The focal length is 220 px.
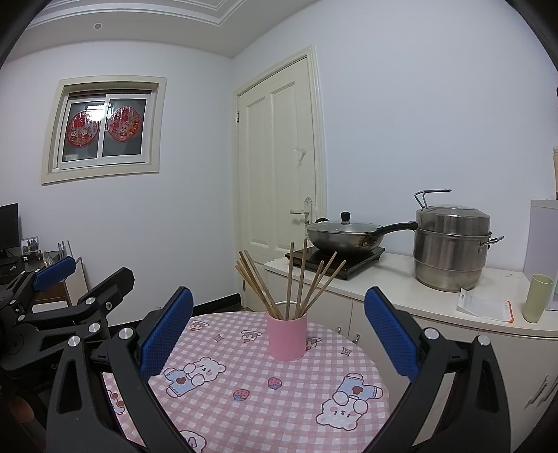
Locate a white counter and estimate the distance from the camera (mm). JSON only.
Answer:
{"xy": [401, 282], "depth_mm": 574}

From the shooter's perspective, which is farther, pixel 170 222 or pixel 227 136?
pixel 227 136

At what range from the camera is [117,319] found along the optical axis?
4.040 feet

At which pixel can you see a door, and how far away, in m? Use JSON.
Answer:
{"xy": [279, 174], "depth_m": 1.408}

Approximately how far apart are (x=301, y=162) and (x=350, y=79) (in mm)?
585

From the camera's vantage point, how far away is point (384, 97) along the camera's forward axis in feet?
2.633

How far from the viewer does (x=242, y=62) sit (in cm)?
159.4

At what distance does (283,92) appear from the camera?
1.285 m

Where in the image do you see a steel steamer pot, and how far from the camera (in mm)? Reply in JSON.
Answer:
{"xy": [450, 244], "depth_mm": 447}

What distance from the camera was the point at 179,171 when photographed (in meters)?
1.538

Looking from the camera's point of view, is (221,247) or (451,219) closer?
(451,219)

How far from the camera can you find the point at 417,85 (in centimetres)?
66.4

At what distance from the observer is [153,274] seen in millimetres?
1450

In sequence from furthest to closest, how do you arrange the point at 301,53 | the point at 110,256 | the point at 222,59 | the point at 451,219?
the point at 222,59, the point at 110,256, the point at 301,53, the point at 451,219

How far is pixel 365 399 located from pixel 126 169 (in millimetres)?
1762

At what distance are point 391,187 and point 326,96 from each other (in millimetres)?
636

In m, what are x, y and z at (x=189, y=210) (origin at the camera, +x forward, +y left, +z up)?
(1.622, 0.703, 0.135)

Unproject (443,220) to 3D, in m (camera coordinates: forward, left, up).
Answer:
(0.465, -0.454, 0.021)

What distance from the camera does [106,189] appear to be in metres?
1.171

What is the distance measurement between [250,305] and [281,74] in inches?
75.51

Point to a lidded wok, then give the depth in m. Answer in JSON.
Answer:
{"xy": [344, 237], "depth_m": 0.696}

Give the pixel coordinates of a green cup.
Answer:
(537, 298)
